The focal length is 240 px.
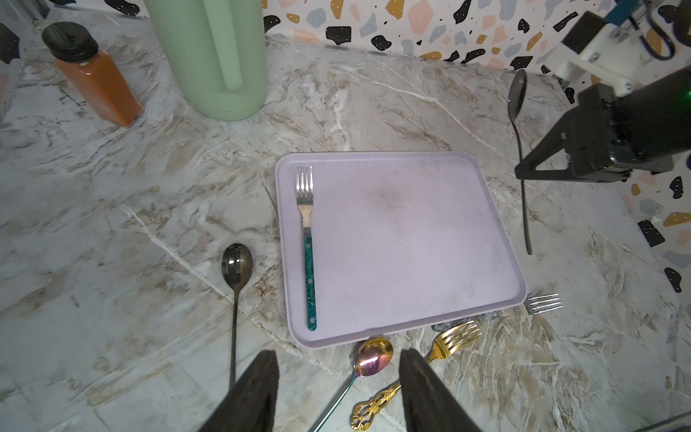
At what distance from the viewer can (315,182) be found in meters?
0.378

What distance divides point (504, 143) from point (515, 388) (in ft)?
1.403

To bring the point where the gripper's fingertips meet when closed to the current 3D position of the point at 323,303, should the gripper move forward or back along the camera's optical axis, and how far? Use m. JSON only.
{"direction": "forward", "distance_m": 0.224}

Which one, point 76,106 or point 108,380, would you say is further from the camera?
point 76,106

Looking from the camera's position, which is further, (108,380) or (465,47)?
(465,47)

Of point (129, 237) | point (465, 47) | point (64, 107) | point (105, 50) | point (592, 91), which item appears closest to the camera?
point (592, 91)

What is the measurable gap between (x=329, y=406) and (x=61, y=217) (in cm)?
38.5

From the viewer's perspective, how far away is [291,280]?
0.321 m

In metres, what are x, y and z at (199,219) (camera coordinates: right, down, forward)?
(-0.192, -0.004, 0.325)

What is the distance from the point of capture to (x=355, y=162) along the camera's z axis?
408 mm

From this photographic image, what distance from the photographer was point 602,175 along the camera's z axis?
205 mm

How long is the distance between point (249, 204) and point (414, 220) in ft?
0.838

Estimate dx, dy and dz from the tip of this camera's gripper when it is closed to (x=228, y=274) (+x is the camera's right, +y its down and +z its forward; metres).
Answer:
(-0.139, 0.008, 0.200)

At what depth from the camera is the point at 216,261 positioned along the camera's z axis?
31.2 cm

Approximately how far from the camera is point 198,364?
27.1 centimetres

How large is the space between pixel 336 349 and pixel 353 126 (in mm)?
339

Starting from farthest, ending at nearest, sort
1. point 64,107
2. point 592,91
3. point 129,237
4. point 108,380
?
point 64,107, point 129,237, point 108,380, point 592,91

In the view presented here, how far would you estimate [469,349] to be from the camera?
34.5 centimetres

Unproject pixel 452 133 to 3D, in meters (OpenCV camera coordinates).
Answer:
(0.225, -0.170, 0.489)

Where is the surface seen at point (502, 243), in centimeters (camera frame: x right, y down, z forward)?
(27.8, 3.4, 41.8)

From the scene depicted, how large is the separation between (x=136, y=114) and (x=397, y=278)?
43.8cm

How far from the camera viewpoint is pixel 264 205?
1.151 feet

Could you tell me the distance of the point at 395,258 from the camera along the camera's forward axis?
0.364 meters

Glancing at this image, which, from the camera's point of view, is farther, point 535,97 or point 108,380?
point 535,97

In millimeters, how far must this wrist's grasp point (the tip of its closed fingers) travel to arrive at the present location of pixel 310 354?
232

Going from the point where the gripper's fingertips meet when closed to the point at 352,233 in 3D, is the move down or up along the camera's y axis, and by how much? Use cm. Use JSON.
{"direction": "up", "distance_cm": 3.5}

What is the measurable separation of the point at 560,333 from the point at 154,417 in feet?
1.841
